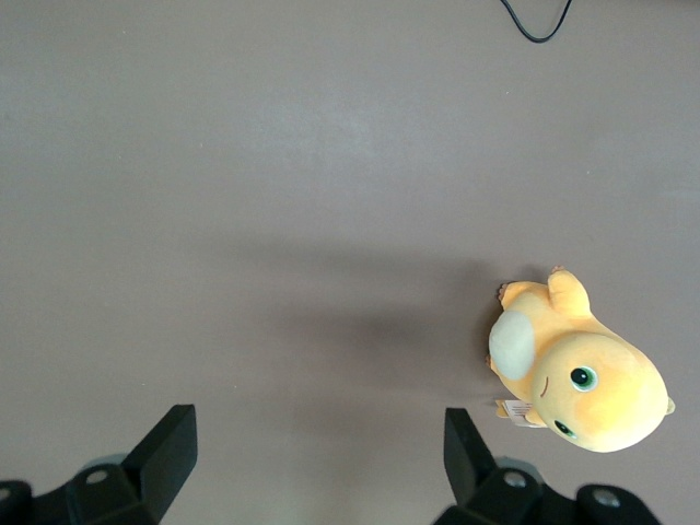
Q: What distance is point (303, 457) from the camera at? Tell me briefly.
A: Point (303, 457) sits about 64.6 cm away.
Q: How distant is point (436, 468) from point (303, 457)? Tell me briefly.
A: Around 20.5 cm.
Q: What distance separates point (522, 92) from point (191, 170)? Tell me briefly.
A: Roughly 43.0 cm.
Q: I'd like the distance from the camera to point (191, 170). Tell me briefly.
A: 56.0 cm.
Q: am i right that point (522, 92) is further from camera than point (436, 468)
(yes/no)
A: No
Q: how far is it point (240, 413) to point (499, 253)
Tell me briefly.
A: Approximately 43.2 cm.
Q: So how far away from us is point (499, 253) in this picture? Tell me briefly.
A: I'd estimate 58.5 cm.
